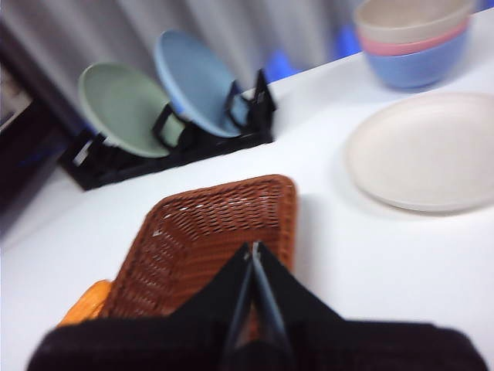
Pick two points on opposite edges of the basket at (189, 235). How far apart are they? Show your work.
Physical span: about 20.9 cm
Edges: (118, 274), (296, 207)
Span in the image = sqrt((296 - 118)^2 + (274 - 207)^2) = 190 px
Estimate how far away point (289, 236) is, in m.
0.343
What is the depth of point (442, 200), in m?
0.360
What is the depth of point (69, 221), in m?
0.644
